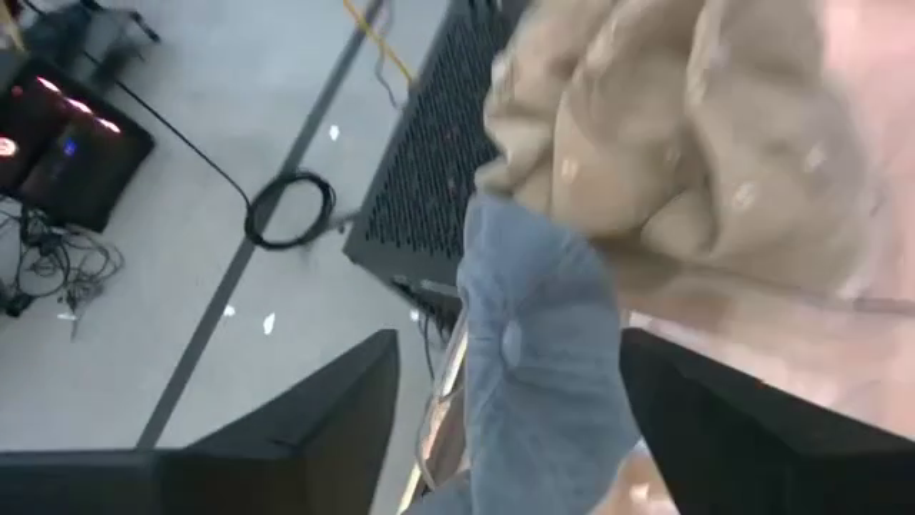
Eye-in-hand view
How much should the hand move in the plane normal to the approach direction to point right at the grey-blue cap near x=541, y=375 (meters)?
Right by 0.017 meters, then down by 0.036 meters.
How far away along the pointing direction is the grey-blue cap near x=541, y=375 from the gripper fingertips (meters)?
Approximately 0.041 meters.
